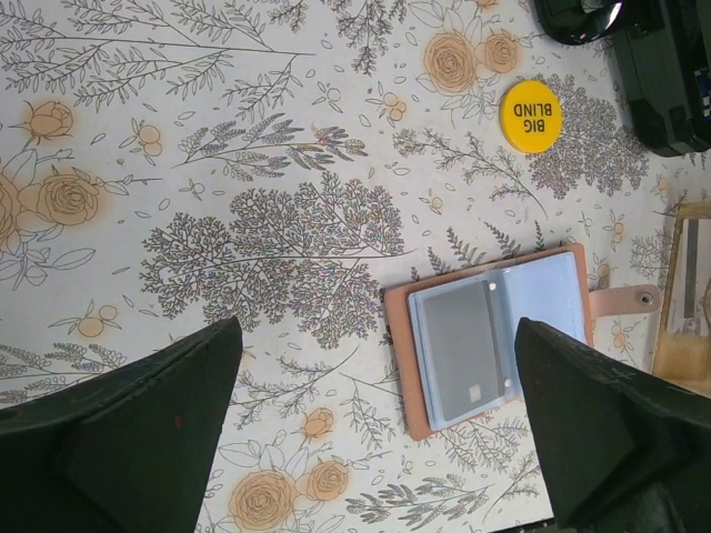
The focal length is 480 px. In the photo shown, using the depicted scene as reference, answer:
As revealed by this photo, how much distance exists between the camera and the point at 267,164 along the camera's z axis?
281mm

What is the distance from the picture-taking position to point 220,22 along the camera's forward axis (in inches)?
10.59

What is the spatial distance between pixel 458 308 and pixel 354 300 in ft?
0.226

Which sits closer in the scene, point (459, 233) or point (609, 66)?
point (459, 233)

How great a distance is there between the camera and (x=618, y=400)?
8.2 centimetres

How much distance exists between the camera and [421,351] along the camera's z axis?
305 millimetres

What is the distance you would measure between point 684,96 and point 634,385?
0.314m

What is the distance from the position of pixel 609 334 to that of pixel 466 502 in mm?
173

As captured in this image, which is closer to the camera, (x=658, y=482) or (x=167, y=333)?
(x=658, y=482)

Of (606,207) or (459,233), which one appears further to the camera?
(606,207)

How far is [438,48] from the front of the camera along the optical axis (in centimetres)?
30.9

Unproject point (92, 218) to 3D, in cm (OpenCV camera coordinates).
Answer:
(-13.6, -2.5, 25.6)

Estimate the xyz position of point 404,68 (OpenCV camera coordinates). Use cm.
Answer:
(3.2, -12.6, 30.3)

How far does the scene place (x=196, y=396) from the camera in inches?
4.54

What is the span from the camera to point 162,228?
267 millimetres

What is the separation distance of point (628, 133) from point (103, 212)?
1.215ft

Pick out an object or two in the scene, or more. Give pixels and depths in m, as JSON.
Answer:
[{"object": "open wallet", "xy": [492, 339], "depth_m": 0.322}]

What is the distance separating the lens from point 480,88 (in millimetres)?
320
